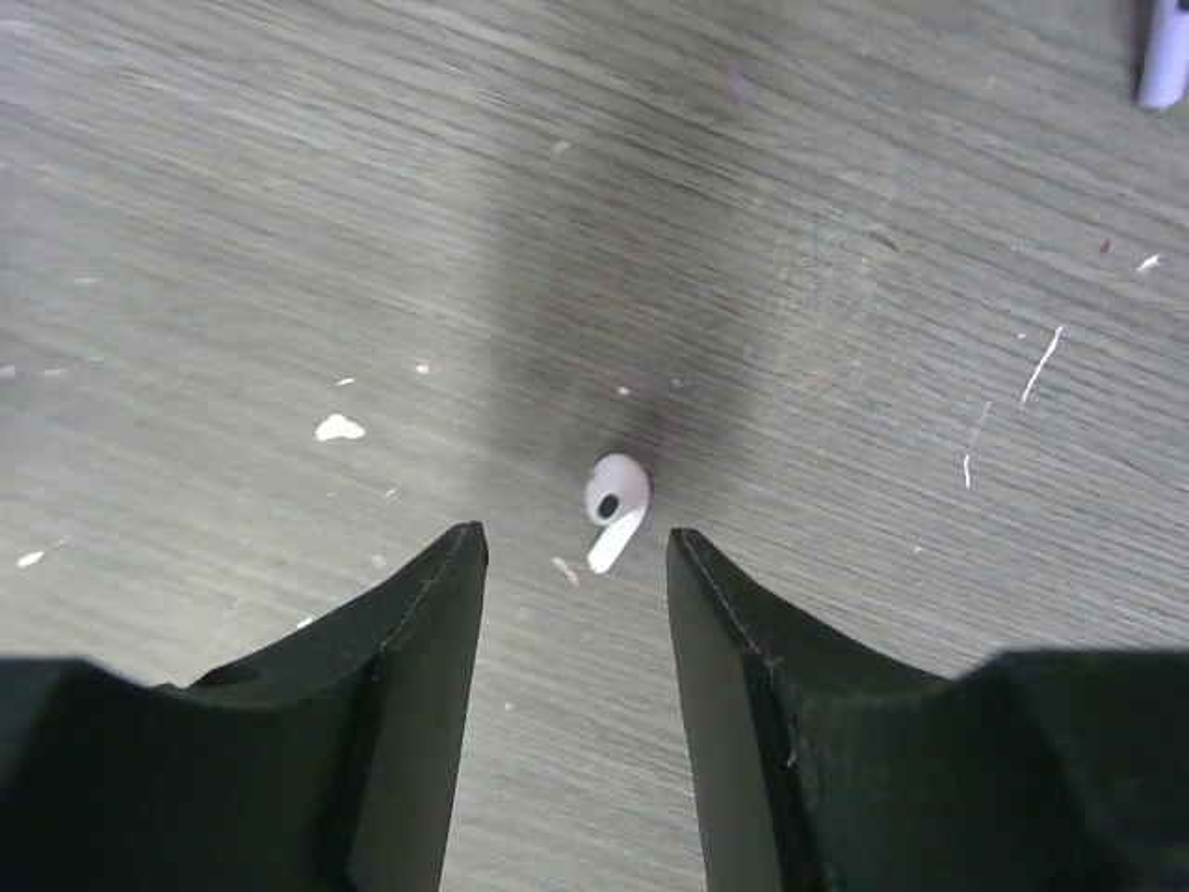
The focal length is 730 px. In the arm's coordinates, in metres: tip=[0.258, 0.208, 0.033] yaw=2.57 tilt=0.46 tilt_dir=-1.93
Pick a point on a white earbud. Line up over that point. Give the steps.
White earbud: at (614, 498)
Spot straight below the gripper: (585, 488)
Offset right in the image ≈ 0.007 m
Offset up in the image ≈ -0.002 m
Image right, in the arm's axes = (cos(yaw), sin(yaw)) = (cos(2.57), sin(2.57)) = (-0.841, 0.541)
Image up, in the arm's axes = (-sin(yaw), cos(yaw)) = (-0.541, -0.841)
Move = offset right * image right + offset up * image up = 0.007 * (-0.841, 0.541) + (-0.002) * (-0.541, -0.841) = (-0.005, 0.005) m
Goal = tip + move = (0.258, 0.208) + (-0.005, 0.005) = (0.253, 0.213) m
Distance to move = sqrt((-0.005)^2 + 0.005^2) = 0.007 m
Lined up to begin with (within 0.02 m)? 0.007 < 0.02, so yes
